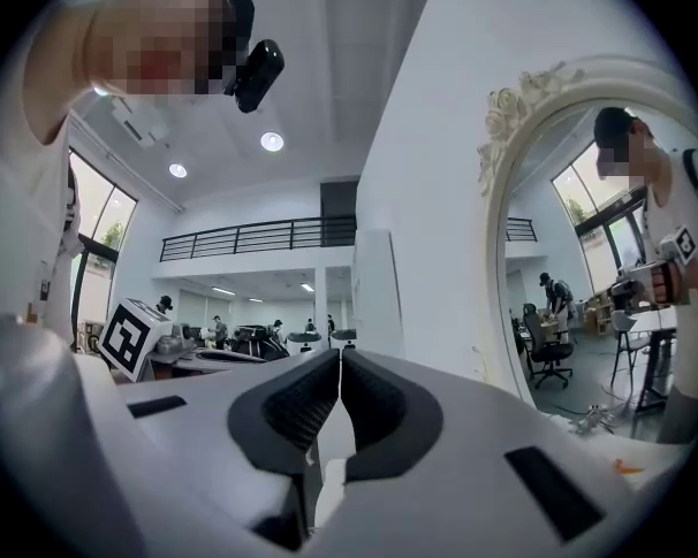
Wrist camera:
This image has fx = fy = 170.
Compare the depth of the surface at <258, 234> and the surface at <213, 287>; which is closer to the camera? the surface at <258, 234>
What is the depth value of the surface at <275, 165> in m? 4.34m
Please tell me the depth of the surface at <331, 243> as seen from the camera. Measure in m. 4.17m
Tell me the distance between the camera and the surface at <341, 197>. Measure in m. 4.54m
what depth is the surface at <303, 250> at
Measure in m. 3.95m
